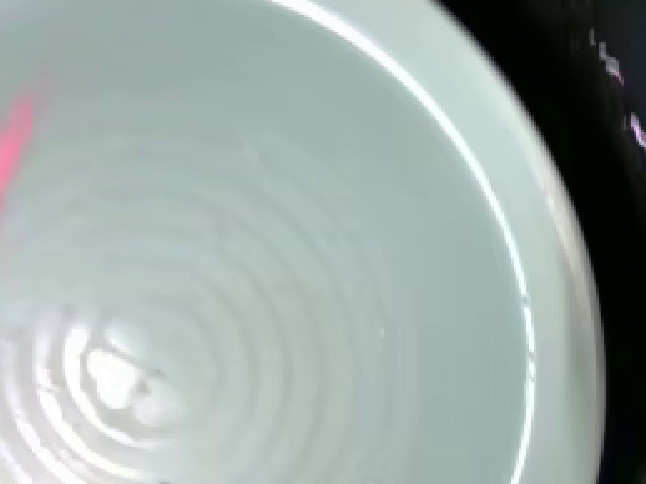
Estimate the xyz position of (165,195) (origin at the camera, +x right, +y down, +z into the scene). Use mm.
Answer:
(-32, -9, 185)

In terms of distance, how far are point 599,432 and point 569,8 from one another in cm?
8.3

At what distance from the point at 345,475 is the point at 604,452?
5.6 centimetres

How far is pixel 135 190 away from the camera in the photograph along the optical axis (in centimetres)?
18.7

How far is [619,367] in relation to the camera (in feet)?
0.510

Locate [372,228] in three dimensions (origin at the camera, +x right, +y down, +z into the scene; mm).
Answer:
(11, -3, 168)

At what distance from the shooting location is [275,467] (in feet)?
0.594

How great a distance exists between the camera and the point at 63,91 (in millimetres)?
185

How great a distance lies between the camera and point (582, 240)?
0.477 ft

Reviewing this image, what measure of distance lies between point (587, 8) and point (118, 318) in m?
0.120

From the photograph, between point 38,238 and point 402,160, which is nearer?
point 402,160

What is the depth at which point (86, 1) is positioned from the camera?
0.578ft

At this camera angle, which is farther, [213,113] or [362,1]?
[213,113]

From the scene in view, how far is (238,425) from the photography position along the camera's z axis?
0.603 feet

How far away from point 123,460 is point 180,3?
3.93 inches

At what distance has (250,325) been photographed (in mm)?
181

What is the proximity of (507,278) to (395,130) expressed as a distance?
0.037 m

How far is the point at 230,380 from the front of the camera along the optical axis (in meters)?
0.184

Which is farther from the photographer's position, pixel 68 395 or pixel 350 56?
pixel 68 395

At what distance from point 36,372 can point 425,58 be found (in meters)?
0.113

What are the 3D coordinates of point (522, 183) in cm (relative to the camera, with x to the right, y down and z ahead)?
(3.8, -1.1, 15.0)
